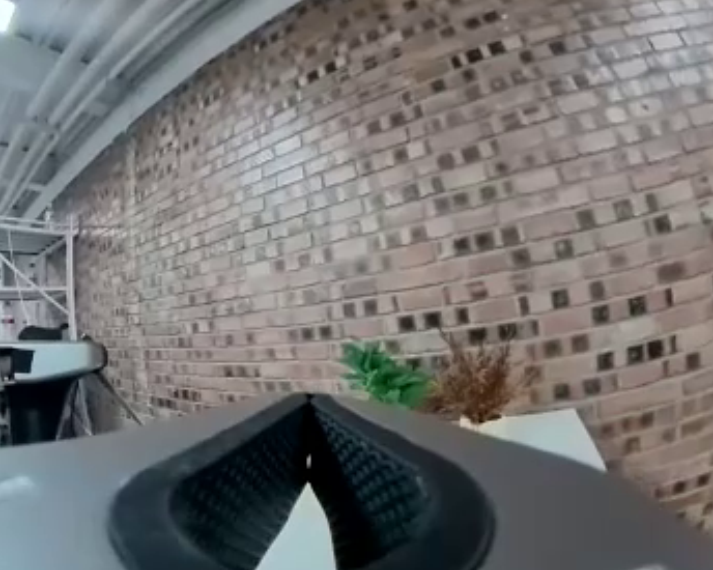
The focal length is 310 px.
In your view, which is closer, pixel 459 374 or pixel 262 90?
pixel 459 374

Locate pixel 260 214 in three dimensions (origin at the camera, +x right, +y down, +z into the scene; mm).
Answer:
(-348, -254, 1081)

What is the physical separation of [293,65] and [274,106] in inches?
7.20

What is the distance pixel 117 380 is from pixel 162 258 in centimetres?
89.7

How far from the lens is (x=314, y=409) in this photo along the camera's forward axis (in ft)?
0.339

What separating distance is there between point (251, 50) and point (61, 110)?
4.783ft

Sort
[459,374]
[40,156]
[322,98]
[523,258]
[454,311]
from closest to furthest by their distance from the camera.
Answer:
[459,374] < [523,258] < [454,311] < [322,98] < [40,156]

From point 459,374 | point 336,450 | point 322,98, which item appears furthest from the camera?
point 322,98

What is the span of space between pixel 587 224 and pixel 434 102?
0.538 meters

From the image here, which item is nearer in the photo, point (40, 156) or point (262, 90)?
point (262, 90)

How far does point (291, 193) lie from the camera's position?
1029 mm

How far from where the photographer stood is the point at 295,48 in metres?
1.006

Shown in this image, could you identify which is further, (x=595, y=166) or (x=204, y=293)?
(x=204, y=293)

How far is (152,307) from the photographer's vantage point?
1360 mm

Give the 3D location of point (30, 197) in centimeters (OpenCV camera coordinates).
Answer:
(-369.6, -89.4, 237.6)

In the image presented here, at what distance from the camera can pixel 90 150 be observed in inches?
67.07

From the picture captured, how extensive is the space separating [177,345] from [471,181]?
1.340 meters

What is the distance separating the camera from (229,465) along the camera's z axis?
0.233 feet

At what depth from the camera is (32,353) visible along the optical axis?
6.44 inches

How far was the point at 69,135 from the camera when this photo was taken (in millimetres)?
1814

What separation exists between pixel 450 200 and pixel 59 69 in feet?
6.766

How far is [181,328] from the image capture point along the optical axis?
1.272 m

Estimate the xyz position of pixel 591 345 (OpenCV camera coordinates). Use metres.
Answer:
(0.592, 0.162, 0.716)
